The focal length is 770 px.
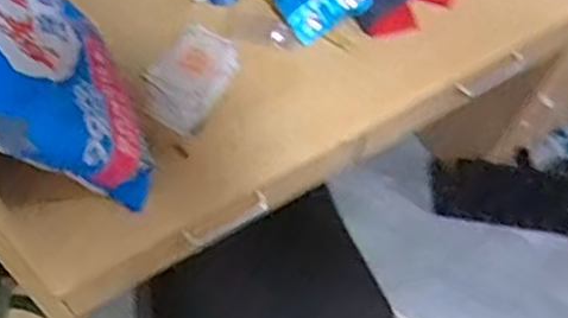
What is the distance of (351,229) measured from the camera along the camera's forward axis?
4.854ft

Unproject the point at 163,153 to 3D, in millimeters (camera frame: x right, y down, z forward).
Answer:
(-124, -6, 787)

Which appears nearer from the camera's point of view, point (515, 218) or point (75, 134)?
point (75, 134)

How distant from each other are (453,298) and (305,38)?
0.761 m

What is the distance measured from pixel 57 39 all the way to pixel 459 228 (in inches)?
39.55

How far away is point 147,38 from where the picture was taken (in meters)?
0.926

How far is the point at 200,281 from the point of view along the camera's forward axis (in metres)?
1.410

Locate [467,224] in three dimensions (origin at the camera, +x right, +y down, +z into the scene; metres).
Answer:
(0.355, 0.127, 1.488)

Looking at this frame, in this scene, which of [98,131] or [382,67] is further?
[382,67]

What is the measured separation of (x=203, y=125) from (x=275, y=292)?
671 millimetres

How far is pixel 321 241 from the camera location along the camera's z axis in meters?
1.457

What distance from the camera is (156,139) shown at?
2.576 feet

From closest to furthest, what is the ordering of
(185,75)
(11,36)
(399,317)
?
(11,36) → (185,75) → (399,317)

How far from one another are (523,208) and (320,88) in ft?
2.508

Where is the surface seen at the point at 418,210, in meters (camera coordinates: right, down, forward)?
(0.265, 0.101, 1.510)

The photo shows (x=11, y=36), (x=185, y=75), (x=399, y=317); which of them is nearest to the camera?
(x=11, y=36)

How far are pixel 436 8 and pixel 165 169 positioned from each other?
0.365 m

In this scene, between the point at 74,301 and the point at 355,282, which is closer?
the point at 74,301

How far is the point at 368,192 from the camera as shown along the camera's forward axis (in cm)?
151.0

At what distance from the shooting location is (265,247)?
1444 millimetres

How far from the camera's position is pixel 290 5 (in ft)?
2.800

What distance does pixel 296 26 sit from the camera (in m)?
0.853

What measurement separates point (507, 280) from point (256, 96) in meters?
0.814
